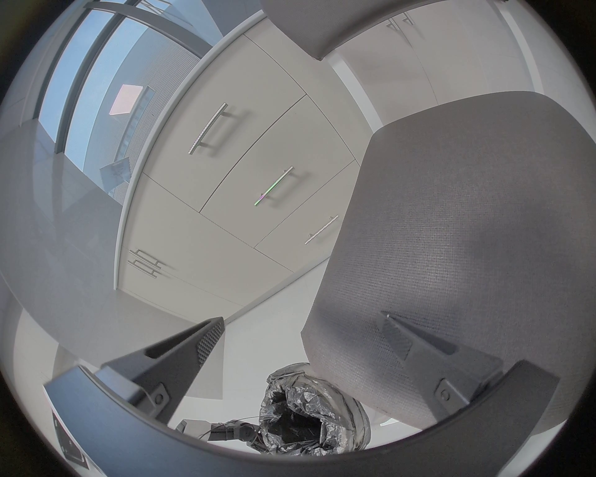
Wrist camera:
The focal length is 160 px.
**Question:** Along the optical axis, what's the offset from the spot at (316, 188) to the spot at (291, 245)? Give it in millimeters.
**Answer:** 126 millimetres

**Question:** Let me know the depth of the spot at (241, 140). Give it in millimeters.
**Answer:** 352 millimetres

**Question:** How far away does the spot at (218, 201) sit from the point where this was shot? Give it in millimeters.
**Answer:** 440 millimetres

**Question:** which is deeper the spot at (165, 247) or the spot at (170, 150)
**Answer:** The spot at (165, 247)

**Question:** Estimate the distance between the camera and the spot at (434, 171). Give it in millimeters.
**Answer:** 114 millimetres

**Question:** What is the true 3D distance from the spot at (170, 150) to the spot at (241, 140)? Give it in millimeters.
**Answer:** 199 millimetres

